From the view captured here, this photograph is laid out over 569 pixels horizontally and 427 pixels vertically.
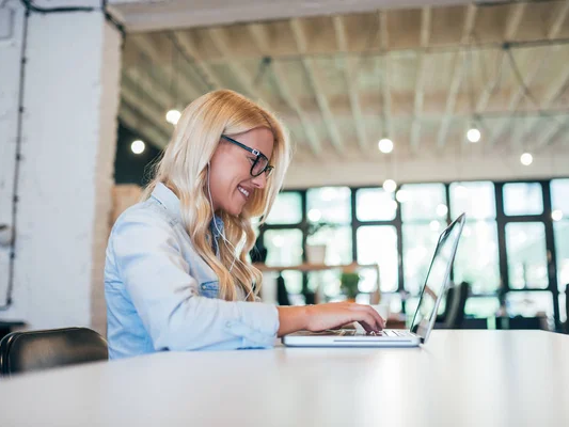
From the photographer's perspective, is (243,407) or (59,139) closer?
(243,407)

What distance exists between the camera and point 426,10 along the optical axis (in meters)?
5.11

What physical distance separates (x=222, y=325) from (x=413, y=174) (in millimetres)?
10163

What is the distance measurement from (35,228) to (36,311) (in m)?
0.49

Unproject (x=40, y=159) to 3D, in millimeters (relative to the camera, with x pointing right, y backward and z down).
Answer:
(-1480, -3360, -326)

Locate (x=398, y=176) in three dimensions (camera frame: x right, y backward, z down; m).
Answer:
(2.25, -10.83, -0.73)

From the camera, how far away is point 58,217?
330 cm

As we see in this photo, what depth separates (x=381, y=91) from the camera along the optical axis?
7.82 meters

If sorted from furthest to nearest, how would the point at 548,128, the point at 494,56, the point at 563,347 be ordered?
the point at 548,128 → the point at 494,56 → the point at 563,347

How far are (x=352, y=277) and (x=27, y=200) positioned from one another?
250 centimetres

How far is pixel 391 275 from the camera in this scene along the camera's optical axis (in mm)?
10697

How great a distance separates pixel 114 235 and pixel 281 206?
10246 mm

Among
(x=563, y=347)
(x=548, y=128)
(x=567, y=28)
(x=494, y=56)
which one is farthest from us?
(x=548, y=128)

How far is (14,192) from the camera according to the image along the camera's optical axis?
3.35 metres

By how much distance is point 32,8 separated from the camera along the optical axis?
3512mm

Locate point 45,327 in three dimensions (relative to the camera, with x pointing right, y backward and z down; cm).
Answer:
(-139, -323, 66)

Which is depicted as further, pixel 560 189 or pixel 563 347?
pixel 560 189

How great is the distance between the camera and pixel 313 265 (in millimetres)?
5071

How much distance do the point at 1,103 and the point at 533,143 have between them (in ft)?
30.0

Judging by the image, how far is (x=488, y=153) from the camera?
34.3 ft

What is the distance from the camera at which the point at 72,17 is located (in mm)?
3518

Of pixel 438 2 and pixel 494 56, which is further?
pixel 494 56

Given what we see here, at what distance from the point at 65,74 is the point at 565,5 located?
432 cm
